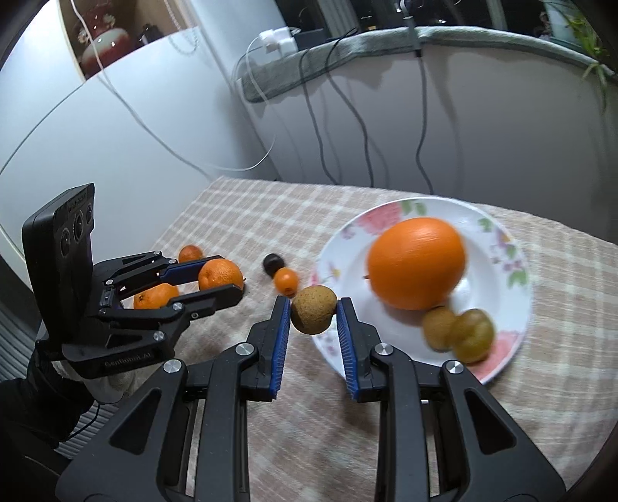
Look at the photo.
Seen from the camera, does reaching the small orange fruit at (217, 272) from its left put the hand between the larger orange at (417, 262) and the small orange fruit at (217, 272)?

no

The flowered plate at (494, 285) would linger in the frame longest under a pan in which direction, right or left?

right

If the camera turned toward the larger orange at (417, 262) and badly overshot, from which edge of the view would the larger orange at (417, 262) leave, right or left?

left

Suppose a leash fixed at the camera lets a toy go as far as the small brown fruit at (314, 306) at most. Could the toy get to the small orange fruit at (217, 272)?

no

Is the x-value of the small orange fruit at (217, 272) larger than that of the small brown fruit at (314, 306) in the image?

no

